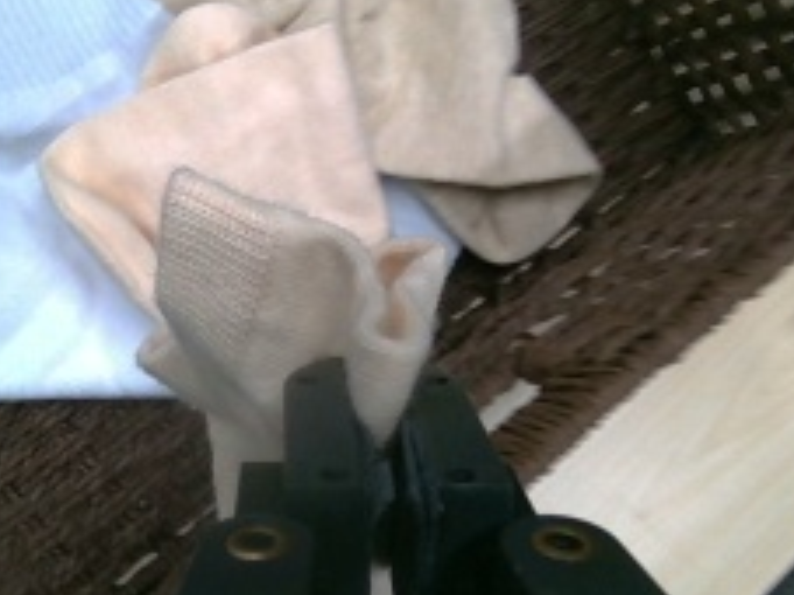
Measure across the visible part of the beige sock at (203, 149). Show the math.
Actual size ≈ 9.2 cm
Edge pixels: (53, 196), (354, 103)
Apparent size = √((354 - 53)² + (196 - 103)²) = 315 px
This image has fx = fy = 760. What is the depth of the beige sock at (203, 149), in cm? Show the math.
Depth = focal length · actual size / apparent size = 760 · 9.2 / 315 = 22.2 cm
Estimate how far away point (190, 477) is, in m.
0.258
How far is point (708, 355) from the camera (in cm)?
31.8
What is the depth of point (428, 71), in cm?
25.3
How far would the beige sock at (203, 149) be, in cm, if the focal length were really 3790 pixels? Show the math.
Depth = focal length · actual size / apparent size = 3790 · 9.2 / 315 = 110.7 cm
